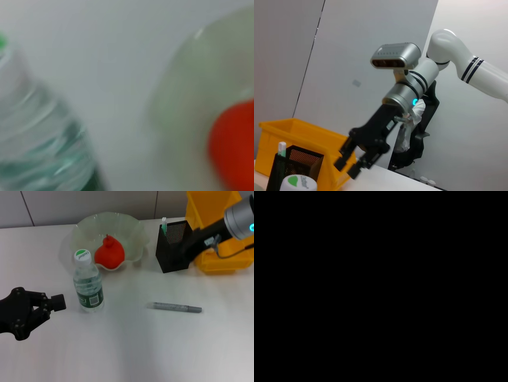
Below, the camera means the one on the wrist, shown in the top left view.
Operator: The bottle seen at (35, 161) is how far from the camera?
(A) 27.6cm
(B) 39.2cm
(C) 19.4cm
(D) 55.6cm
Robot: (A)
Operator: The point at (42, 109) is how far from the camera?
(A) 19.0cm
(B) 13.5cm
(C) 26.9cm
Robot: (C)
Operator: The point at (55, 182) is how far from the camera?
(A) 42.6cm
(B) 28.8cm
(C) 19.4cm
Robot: (B)
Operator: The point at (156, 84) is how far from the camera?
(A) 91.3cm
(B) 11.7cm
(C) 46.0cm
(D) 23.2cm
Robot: (C)
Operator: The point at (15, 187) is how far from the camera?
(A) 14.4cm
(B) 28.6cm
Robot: (B)
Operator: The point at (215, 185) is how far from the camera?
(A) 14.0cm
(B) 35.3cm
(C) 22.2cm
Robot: (B)
